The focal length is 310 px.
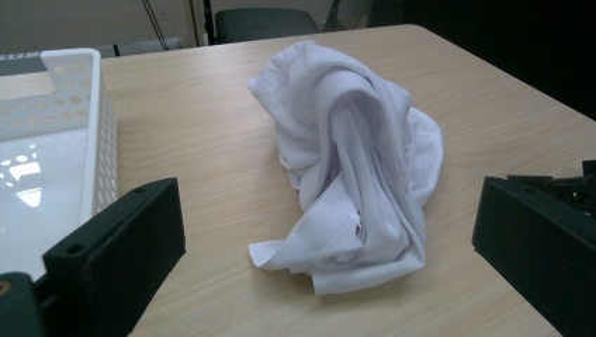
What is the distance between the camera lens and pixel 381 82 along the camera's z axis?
0.186 metres

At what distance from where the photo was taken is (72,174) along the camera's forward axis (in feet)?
0.873

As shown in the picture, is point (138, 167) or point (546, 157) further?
point (546, 157)

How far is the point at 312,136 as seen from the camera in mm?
247

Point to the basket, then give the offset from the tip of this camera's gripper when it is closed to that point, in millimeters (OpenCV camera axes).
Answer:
[54, 141], offset (-247, -34, 181)

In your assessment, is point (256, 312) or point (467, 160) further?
point (467, 160)

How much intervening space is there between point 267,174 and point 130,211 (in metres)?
0.214

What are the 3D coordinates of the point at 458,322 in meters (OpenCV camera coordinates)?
(0.105, 0.101, 0.198)

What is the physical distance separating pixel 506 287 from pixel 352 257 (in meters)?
0.123

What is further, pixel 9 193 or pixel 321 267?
pixel 9 193

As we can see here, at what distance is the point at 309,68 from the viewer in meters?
0.201

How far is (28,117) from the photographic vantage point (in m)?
0.288

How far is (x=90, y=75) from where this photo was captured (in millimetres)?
286

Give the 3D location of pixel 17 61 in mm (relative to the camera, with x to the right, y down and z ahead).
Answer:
(-241, -93, 260)

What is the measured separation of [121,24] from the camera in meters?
1.312

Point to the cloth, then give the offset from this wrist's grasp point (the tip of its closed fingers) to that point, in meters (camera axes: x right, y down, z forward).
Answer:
(356,169), offset (0.027, -0.007, 0.080)

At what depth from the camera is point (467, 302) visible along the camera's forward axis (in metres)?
0.207

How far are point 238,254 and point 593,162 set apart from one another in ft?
1.125

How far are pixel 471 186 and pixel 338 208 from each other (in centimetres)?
17.0
